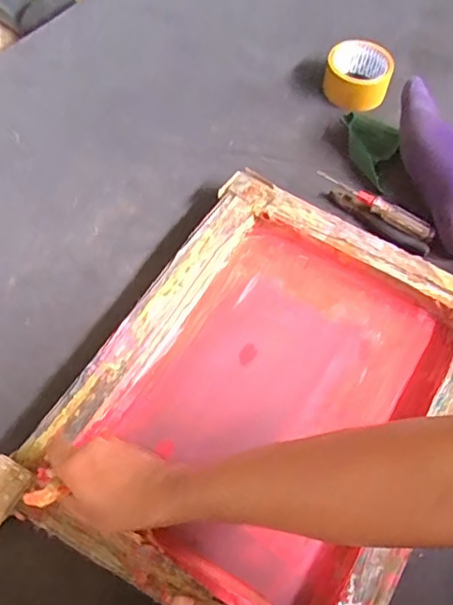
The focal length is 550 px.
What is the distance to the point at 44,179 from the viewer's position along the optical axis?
2.423 ft

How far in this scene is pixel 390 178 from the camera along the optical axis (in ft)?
2.262

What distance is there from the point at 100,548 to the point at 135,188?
0.449 m

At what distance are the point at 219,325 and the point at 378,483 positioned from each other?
0.305 meters

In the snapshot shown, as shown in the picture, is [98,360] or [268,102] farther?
[268,102]

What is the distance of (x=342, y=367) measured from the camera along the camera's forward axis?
0.600 m

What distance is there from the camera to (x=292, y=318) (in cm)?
64.0

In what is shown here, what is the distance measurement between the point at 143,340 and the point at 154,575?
0.239 meters

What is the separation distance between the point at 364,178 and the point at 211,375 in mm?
323

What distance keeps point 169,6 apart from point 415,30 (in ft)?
1.292

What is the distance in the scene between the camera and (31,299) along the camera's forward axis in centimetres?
64.6

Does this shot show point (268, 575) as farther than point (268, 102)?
No

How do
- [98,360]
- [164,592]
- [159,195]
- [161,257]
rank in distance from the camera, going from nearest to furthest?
1. [164,592]
2. [98,360]
3. [161,257]
4. [159,195]

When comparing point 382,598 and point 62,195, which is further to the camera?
point 62,195

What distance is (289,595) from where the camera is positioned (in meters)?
0.495

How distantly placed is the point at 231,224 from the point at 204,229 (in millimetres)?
32

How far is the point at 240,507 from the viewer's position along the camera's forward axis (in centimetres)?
41.5

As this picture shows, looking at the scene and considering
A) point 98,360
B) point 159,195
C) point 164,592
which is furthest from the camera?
point 159,195

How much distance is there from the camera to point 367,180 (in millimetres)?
709

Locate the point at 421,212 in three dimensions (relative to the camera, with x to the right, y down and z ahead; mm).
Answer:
(241, -109, 684)

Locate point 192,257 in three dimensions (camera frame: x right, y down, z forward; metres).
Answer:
(-0.039, -0.050, 0.647)

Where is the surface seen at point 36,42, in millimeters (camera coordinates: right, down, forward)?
(-264, -356, 818)

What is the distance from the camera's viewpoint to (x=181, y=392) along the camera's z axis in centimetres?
59.0
